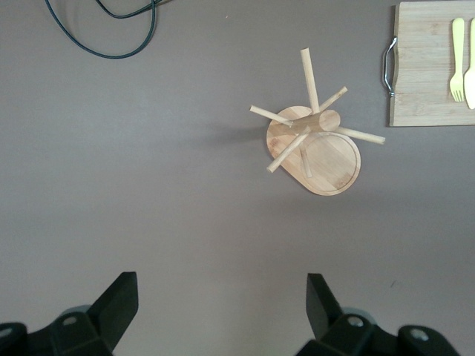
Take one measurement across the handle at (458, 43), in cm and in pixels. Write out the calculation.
Real span ≈ 10.0 cm
Edges: (458, 18), (458, 71)
Span in pixels = 71 − 18 = 53 px
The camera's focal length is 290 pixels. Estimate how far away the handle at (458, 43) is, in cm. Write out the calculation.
Depth = focal length × real span ÷ span in pixels = 290 × 10.0 ÷ 53 = 54.7 cm
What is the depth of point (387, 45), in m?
0.584
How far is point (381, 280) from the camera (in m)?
0.659
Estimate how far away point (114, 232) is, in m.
0.638
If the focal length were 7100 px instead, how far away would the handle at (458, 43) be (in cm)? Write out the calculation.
Depth = focal length × real span ÷ span in pixels = 7100 × 10.0 ÷ 53 = 1339.6 cm
